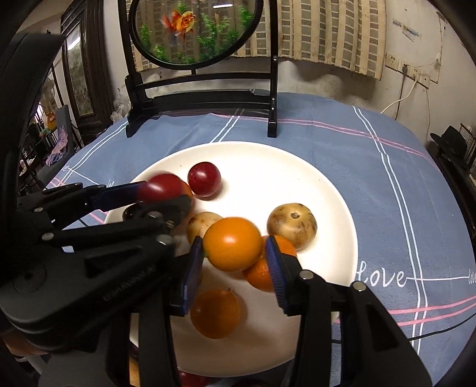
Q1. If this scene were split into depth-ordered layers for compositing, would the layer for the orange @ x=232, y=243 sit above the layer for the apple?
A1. Yes.

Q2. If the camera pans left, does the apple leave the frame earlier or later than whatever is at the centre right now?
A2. Later.

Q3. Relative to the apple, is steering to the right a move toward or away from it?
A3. Away from.

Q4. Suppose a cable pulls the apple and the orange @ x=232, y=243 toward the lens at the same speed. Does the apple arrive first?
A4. No.

